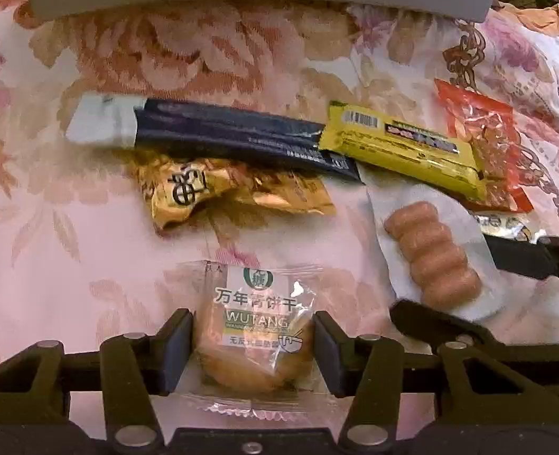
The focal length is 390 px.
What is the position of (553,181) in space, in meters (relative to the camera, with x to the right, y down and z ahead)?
(0.239, -0.039, 0.282)

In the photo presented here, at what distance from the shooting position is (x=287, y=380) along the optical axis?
5.28 inches

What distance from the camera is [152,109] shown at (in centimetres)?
20.8

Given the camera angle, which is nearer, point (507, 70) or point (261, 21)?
point (261, 21)

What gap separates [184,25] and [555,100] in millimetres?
388

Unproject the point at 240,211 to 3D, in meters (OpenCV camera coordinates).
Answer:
(-0.020, -0.008, 0.204)

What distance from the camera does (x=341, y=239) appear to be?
0.676ft

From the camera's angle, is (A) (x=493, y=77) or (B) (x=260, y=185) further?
(A) (x=493, y=77)

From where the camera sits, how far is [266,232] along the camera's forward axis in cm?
20.1

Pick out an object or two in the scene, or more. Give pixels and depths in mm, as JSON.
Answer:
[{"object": "wrapped biscuit", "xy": [254, 340], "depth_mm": 134}, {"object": "crinkly gold packet", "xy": [231, 193], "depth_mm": 192}, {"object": "long dark blue bar", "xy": [216, 130], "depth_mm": 210}]

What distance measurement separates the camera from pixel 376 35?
27.7 centimetres

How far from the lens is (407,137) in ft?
0.791

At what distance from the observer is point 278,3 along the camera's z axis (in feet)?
0.768

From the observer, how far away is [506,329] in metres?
0.184

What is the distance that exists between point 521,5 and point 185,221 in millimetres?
985

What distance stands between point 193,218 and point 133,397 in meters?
0.132

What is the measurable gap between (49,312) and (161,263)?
0.186ft

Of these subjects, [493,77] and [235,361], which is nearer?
[235,361]
